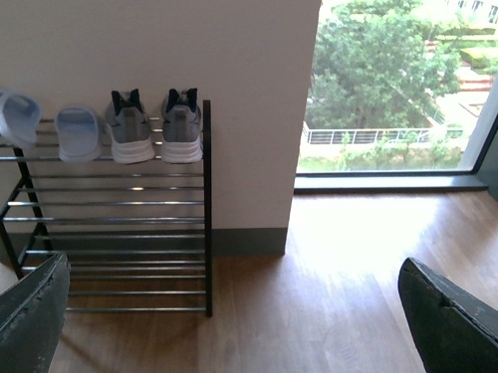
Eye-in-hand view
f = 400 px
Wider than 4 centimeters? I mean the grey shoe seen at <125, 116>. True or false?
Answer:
true
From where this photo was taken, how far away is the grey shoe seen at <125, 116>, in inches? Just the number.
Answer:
32.4
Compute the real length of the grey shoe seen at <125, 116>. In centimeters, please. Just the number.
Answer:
14.8
